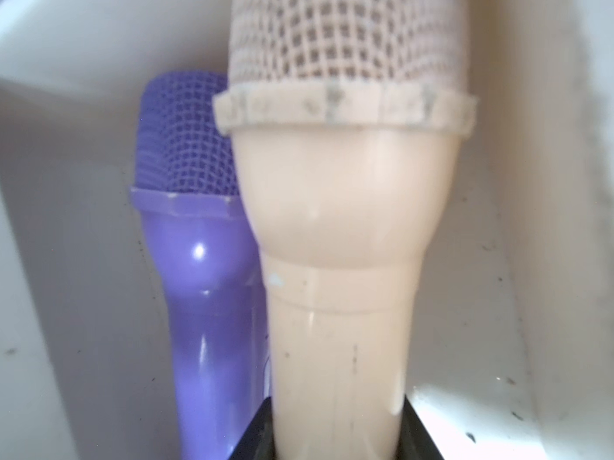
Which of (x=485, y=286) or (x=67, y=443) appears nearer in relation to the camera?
(x=67, y=443)

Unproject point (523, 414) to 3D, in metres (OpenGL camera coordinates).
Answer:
(0.080, -0.064, -0.098)

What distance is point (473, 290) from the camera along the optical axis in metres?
0.102

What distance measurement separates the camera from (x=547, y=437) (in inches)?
3.71

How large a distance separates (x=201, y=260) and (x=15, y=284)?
39 millimetres

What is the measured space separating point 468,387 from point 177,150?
126 millimetres

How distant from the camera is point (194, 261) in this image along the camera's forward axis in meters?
0.087

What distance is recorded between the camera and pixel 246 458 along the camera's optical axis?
0.227 ft

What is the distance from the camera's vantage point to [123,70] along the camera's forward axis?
0.285ft

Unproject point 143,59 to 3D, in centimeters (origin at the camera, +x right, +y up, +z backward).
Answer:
(-4.2, 4.2, -8.4)

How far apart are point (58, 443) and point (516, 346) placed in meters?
0.137

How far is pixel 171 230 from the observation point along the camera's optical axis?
0.086 metres

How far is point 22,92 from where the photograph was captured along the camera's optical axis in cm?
8.4

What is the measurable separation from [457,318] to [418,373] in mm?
28

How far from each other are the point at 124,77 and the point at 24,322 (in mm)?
63

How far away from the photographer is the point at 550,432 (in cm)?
9.4

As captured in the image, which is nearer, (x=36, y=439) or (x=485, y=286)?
(x=36, y=439)

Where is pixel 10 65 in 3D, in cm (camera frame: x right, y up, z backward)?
(-6.7, 3.5, -7.6)

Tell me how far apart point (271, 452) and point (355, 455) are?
0.025 meters

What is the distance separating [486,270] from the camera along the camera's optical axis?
0.099 m
